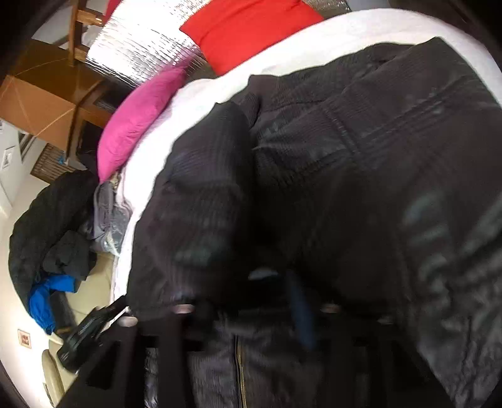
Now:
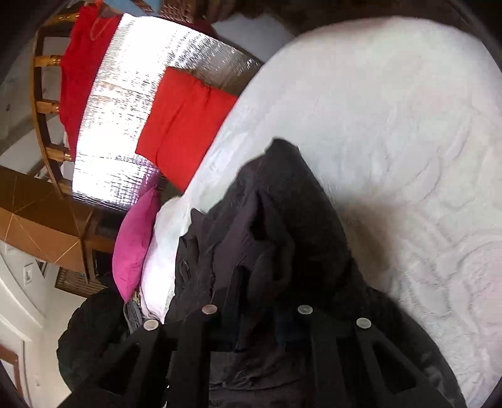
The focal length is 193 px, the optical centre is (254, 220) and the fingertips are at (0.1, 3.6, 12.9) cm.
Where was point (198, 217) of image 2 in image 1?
[266, 79]
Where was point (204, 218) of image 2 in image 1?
[281, 79]
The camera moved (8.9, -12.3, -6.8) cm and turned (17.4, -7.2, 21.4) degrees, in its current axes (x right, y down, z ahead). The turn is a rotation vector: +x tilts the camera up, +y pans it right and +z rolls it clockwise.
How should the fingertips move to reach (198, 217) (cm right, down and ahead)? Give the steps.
In image 1: (266, 79)
Lens distortion: too large to triangulate
Estimated depth ≈ 35.0 cm
Right of the camera ≈ -10.5 cm
Down from the camera ≈ -0.6 cm
Offset = (right, down, depth) − fingertips = (-10.5, -0.6, 35.0) − (0.1, 3.6, 12.9) = (-10.6, -4.2, 22.1) cm
Would closing now pinch that exact spot? no
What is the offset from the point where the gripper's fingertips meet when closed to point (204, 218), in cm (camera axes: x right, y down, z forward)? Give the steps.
In image 1: (281, 79)
Lens distortion: too large to triangulate
Estimated depth ≈ 32.0 cm
Right of the camera = (x − centre x) × depth / focal length = (204 − 254) × 32.0 / 193 = -8.3 cm
Down from the camera = (y − centre y) × depth / focal length = (218 − 220) × 32.0 / 193 = -0.3 cm
Offset = (right, down, depth) − fingertips = (-8.3, -0.3, 32.0) − (0.1, 3.6, 12.9) = (-8.4, -3.9, 19.1) cm
Would closing now pinch that exact spot? no
